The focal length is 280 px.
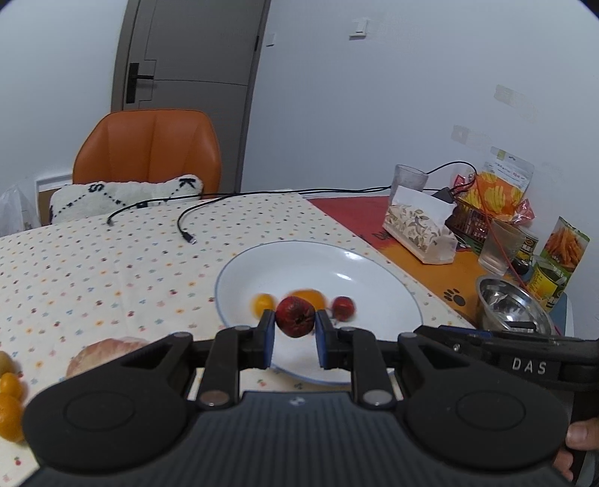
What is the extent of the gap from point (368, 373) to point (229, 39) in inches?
73.19

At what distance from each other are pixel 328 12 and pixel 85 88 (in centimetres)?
132.3

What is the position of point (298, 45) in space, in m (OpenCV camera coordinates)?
(0.005, -1.082, 1.184)

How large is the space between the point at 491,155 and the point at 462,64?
0.316 metres

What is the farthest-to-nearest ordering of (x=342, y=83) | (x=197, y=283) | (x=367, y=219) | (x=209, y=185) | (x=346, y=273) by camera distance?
(x=342, y=83) → (x=209, y=185) → (x=367, y=219) → (x=346, y=273) → (x=197, y=283)

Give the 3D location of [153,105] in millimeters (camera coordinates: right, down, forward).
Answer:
(-820, -825, 1281)

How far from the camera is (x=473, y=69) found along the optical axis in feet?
1.959

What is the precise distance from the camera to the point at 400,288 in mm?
305

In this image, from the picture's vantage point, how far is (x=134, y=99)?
1193 millimetres

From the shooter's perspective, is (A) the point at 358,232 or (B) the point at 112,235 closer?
(B) the point at 112,235

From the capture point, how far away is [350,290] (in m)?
0.330

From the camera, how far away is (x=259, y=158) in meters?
1.649

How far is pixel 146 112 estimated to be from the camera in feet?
2.383

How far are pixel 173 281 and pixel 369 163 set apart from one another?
3.019ft

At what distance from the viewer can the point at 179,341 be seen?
0.090 meters

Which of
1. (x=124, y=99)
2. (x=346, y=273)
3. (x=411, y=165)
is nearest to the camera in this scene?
(x=346, y=273)

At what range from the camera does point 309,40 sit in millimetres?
1115

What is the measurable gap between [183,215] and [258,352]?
408mm

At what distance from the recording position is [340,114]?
3.565ft

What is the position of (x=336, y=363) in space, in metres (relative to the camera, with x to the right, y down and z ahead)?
(0.015, 0.044, 0.102)

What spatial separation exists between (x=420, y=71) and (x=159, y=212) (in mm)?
916

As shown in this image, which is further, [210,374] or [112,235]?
[112,235]

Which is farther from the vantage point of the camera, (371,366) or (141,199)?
(141,199)
